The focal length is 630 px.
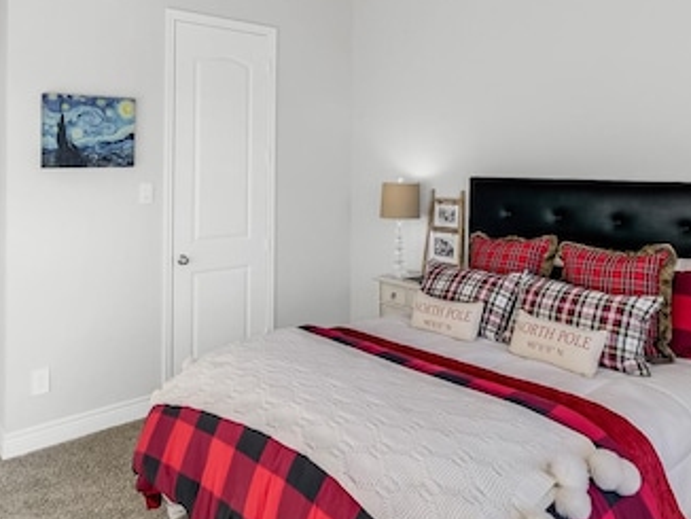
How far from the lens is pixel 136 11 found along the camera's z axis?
3.26 m

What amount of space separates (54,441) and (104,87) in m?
1.82

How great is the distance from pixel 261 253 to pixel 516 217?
1.61 m

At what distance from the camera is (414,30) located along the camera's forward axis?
3965 millimetres

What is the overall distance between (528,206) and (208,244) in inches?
72.9

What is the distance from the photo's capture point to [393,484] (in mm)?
1634

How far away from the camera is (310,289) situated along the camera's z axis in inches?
173

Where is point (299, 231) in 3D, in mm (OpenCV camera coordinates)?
(-311, -206, 4271)

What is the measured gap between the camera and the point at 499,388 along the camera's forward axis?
2083 millimetres

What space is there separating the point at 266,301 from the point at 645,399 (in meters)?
2.50

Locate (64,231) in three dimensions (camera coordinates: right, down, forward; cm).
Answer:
(-144, -15, 321)

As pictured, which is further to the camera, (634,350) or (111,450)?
(111,450)

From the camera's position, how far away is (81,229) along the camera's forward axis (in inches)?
128

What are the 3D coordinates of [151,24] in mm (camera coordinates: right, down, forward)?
(-1076, -1308, 3329)

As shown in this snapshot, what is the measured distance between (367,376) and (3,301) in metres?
1.98

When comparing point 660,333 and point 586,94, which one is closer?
point 660,333

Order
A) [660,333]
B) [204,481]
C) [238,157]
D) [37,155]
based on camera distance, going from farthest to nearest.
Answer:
[238,157] → [37,155] → [660,333] → [204,481]

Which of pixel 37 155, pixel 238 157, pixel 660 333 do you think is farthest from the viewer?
pixel 238 157

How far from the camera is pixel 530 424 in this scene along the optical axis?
6.03 ft

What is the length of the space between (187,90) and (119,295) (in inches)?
47.8

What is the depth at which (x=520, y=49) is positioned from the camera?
135 inches

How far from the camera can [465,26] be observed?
12.1 ft

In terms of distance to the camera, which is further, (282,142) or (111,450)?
(282,142)
